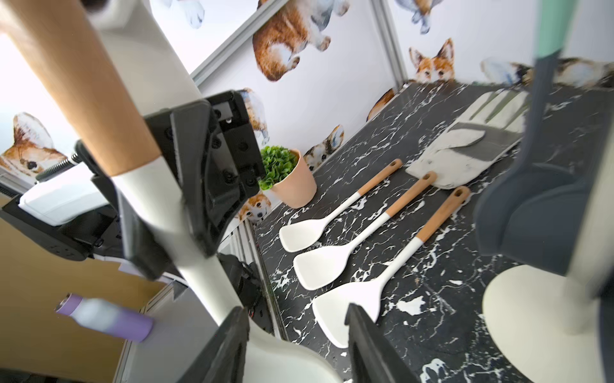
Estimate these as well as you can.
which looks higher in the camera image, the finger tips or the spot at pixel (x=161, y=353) The finger tips are higher in the camera image.
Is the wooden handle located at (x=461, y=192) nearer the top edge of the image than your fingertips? Yes.
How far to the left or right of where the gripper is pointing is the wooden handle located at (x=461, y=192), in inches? Probably 12 in right.
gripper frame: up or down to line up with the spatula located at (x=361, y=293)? Shift down.
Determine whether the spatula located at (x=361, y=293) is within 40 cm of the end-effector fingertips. Yes.
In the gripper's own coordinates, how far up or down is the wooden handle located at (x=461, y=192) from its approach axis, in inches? It's 3 in down in the gripper's frame.
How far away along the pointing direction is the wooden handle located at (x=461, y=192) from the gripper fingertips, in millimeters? Roughly 295 mm.
